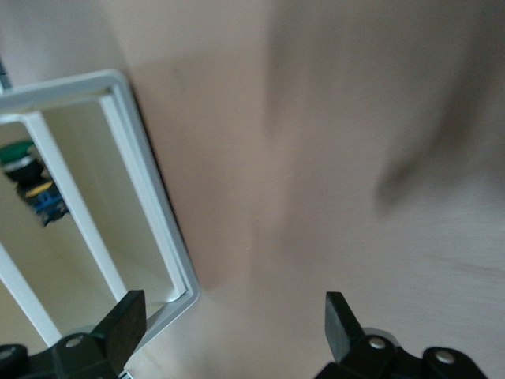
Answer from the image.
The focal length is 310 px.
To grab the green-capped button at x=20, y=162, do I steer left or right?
Left
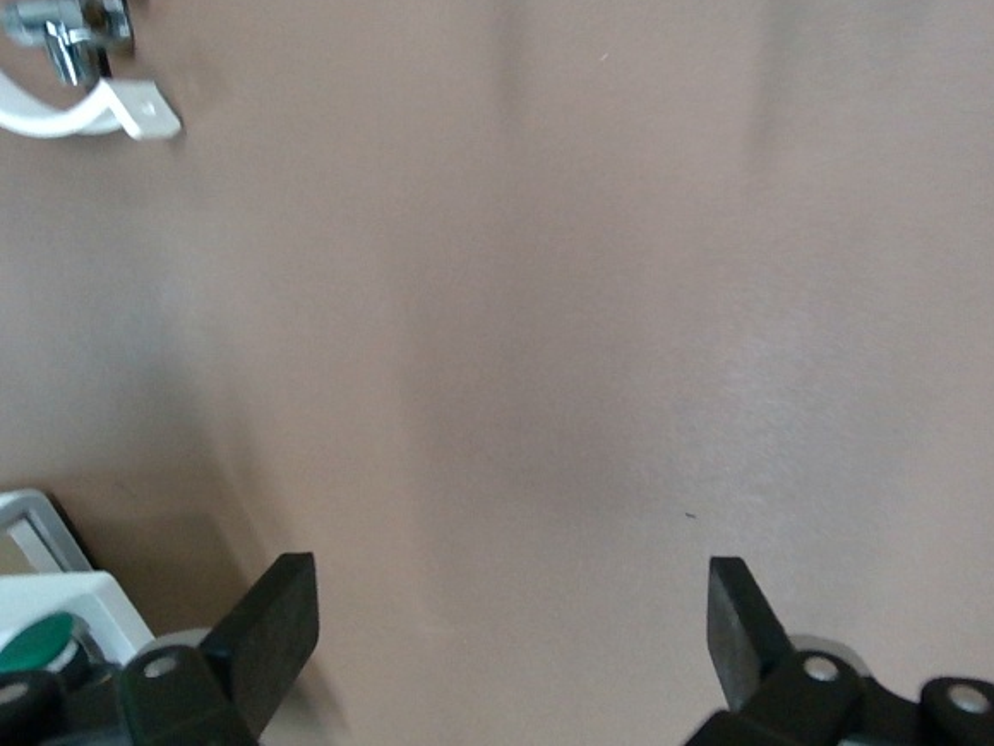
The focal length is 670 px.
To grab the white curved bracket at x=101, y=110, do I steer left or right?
Left
